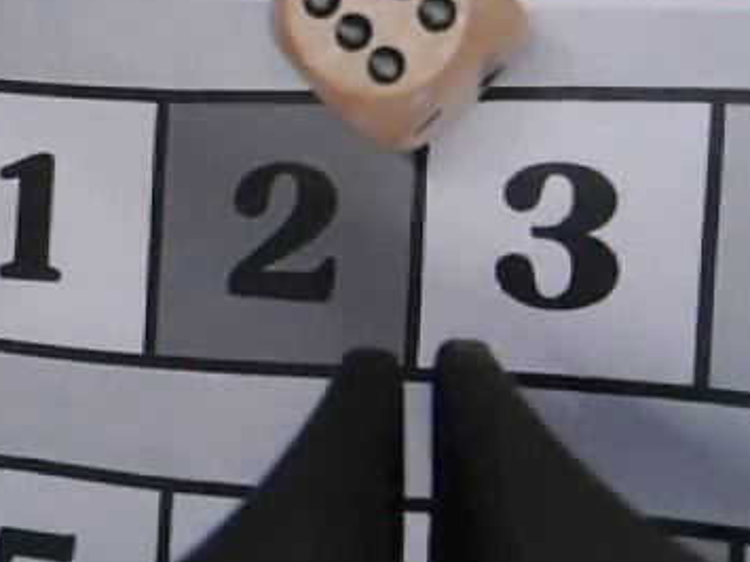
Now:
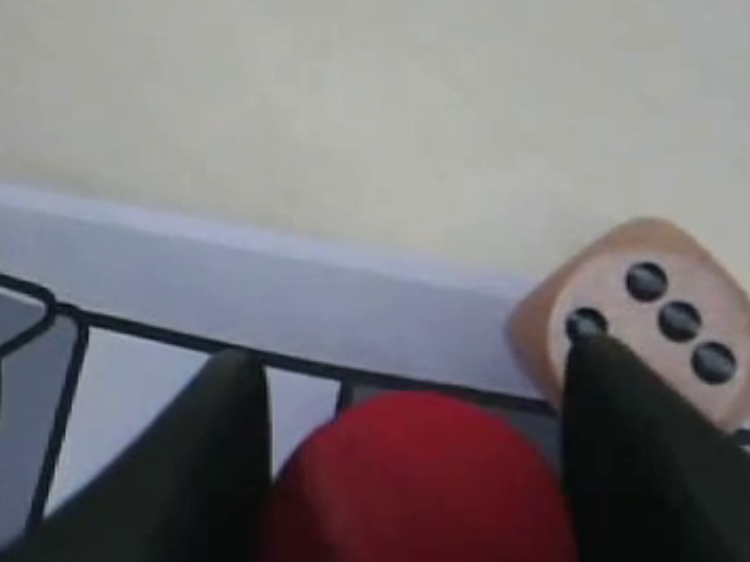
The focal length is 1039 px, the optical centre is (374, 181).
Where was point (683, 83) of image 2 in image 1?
out of view
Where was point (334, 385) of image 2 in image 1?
[152, 107]
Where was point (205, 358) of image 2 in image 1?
[32, 99]
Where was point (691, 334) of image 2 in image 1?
out of view
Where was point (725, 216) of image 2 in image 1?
out of view
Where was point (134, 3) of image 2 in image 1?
out of view
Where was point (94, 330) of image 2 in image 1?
out of view
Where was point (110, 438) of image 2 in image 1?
out of view
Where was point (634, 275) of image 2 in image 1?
out of view
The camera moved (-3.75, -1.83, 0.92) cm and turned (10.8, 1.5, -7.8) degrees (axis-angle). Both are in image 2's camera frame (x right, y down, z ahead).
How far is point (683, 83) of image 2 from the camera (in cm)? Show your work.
In image 1: out of view, so can't triangulate
Estimated depth ≈ 17.3 cm
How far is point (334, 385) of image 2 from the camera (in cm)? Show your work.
In image 1: (152, 107)
Lens distortion: small
Corrected for the turn = (152, 107) rotated by (-10.8, -1.5, 7.8) degrees = (122, 271)
Shift in x = 122 - 334 = -212 px
Pixels from centre = 122 - 374 = -252 px
Depth = (focal length * move right - pixels from centre * move ahead) / shift = (1039 * (-3.75) - (-252) * 0.92) / (-212) = (-3896.25 - (-231.84)) / (-212) = -3664.41 / (-212) = 17.3 cm
